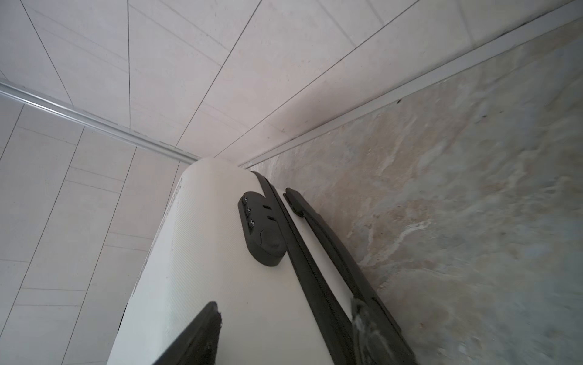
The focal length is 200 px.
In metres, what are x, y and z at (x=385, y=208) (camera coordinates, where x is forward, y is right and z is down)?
(0.256, 0.131, 0.014)

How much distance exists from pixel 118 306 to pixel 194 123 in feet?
1.870

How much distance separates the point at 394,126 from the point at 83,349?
0.919 m

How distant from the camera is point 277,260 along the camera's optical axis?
0.555ft

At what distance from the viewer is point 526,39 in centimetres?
19.3

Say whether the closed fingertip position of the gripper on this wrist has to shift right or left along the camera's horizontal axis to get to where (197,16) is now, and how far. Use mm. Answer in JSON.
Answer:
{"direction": "left", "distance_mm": 110}

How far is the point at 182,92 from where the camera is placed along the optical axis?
0.422 meters

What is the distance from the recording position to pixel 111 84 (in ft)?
1.448

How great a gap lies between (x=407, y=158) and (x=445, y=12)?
14.1 centimetres

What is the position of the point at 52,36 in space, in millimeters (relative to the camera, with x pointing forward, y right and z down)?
(347, -385, -256)

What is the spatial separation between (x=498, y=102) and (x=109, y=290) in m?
0.905

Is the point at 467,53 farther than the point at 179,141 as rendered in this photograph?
No

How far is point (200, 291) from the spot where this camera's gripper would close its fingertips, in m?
0.053

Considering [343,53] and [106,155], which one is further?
[106,155]

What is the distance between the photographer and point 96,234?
0.604 m

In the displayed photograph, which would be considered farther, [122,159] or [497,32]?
[122,159]

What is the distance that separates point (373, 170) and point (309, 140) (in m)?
0.174

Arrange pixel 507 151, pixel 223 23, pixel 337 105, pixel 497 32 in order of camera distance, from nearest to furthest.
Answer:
pixel 507 151 → pixel 497 32 → pixel 223 23 → pixel 337 105

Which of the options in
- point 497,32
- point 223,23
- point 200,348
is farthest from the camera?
point 223,23

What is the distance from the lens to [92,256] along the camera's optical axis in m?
0.595

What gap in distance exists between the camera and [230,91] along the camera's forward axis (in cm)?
39.1

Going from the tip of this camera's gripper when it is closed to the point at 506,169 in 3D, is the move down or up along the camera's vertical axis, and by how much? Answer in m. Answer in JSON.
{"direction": "up", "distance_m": 0.073}

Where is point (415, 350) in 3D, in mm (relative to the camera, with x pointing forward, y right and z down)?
(195, 130, 137)

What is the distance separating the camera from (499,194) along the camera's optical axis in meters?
0.177

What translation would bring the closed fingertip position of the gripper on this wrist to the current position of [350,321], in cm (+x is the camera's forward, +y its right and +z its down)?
(6.1, 5.4, 3.8)

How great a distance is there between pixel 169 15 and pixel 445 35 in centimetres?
34.4

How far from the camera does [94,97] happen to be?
50.5cm
